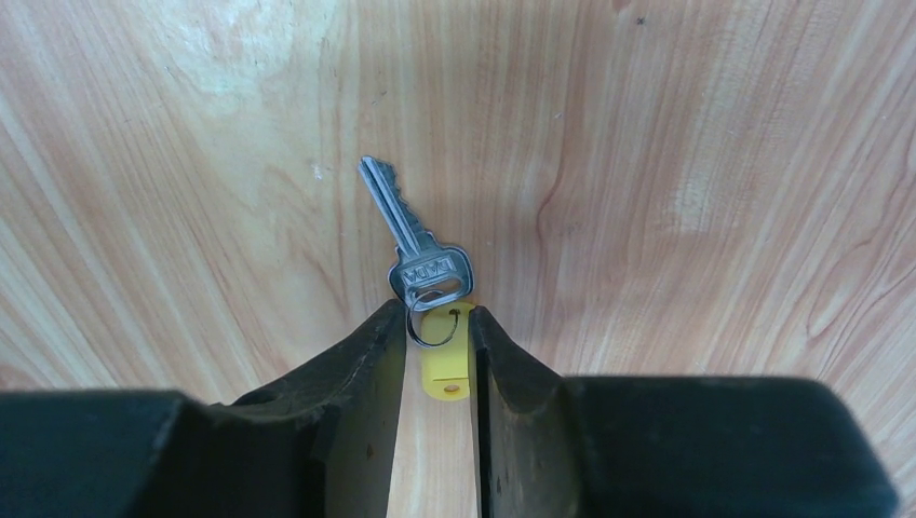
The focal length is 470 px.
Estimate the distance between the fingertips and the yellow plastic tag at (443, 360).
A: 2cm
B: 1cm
A
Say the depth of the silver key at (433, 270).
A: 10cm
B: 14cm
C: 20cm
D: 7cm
B
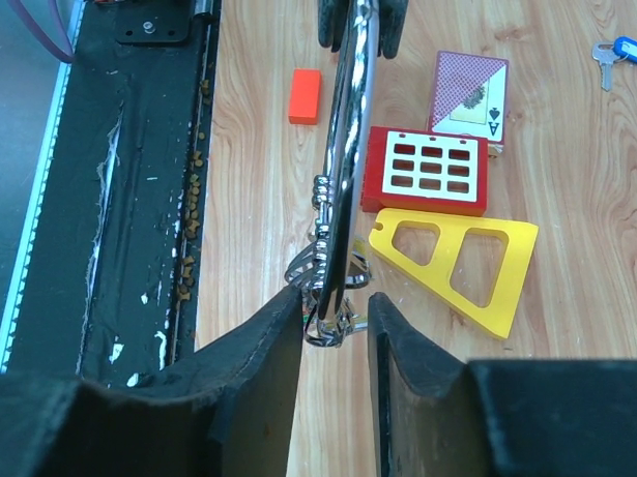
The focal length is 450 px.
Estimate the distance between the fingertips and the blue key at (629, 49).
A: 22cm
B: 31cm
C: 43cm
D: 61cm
C
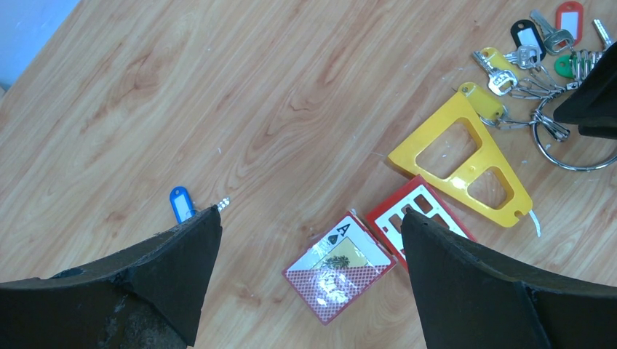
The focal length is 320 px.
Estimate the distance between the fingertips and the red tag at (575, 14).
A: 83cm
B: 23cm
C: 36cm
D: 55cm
C
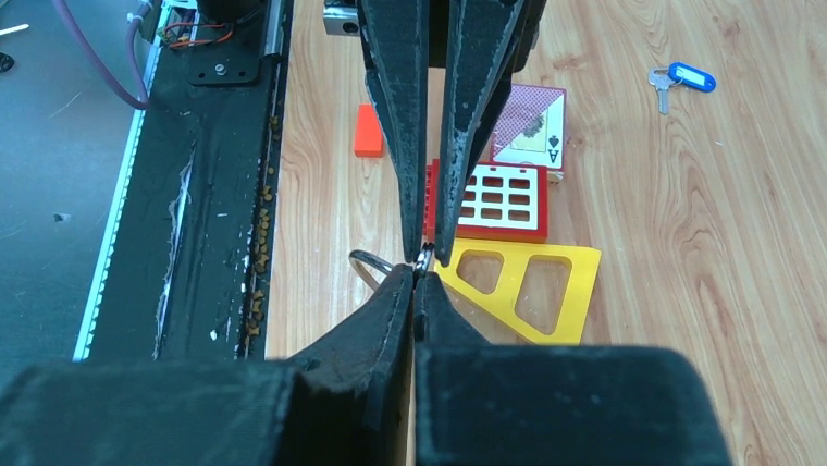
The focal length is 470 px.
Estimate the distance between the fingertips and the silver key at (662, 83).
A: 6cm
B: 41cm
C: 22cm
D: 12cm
B
